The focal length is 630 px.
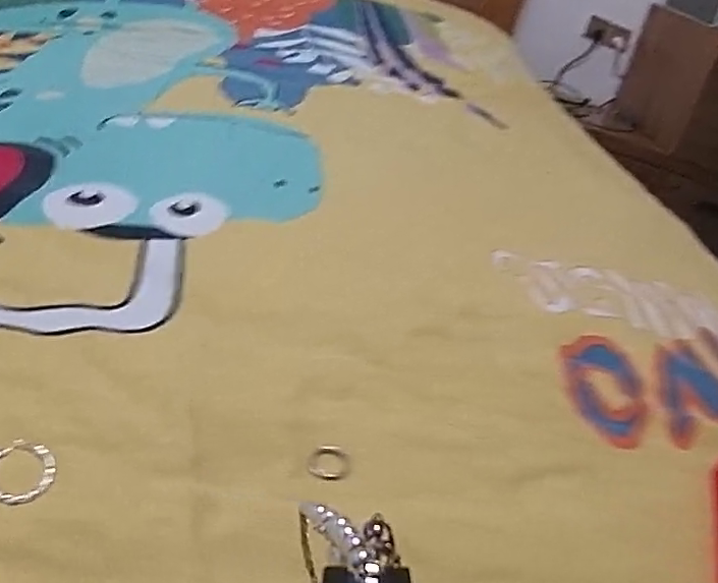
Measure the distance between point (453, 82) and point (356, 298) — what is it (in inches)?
32.24

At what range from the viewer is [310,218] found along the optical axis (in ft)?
1.840

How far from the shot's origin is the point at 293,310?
43.9 centimetres

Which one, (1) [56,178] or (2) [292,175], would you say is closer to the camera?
(1) [56,178]

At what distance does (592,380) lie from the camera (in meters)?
0.456

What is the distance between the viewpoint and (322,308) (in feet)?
1.465

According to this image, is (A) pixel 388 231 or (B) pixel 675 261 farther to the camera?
(B) pixel 675 261

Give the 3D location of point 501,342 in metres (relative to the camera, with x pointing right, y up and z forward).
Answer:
(0.108, -0.037, 0.465)

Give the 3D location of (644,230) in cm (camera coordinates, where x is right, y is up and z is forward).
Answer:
(38.1, 9.6, 78.5)

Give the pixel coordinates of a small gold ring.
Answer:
(313, 463)

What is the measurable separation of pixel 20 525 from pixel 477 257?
17.35 inches

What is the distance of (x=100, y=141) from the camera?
624 mm

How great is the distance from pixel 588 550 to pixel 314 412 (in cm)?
18.2

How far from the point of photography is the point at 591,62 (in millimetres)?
1857

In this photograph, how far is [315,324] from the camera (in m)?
0.430

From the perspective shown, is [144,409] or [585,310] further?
[585,310]

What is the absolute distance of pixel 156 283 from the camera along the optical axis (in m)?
0.434

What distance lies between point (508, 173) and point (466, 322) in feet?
1.307
